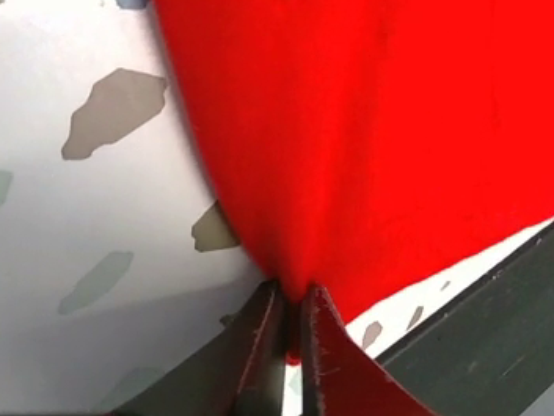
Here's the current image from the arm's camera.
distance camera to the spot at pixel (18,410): 4.9 inches
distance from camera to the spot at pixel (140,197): 4.6 inches
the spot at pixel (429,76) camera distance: 5.6 inches
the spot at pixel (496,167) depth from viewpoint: 7.0 inches
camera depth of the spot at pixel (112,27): 3.9 inches
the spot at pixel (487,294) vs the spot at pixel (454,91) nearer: The spot at pixel (454,91)
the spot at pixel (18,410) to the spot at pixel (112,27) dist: 3.0 inches
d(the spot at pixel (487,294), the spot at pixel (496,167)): 2.5 inches
